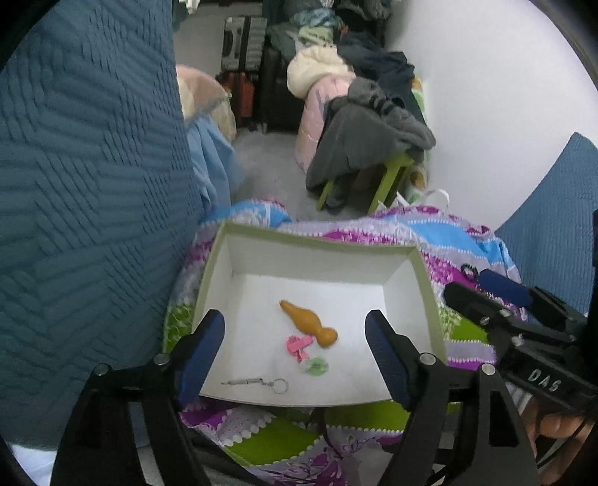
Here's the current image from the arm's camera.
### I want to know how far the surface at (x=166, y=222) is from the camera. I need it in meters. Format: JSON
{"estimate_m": 0.223}

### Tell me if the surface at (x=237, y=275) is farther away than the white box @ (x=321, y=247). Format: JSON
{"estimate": true}

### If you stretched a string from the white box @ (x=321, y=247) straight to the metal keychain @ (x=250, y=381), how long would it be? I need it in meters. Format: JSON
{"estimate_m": 0.182}

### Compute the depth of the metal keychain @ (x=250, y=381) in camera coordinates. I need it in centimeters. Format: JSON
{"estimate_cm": 24.1}

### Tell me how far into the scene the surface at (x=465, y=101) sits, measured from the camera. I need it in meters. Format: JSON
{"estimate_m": 0.553}

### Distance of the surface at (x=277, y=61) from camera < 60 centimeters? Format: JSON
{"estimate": false}

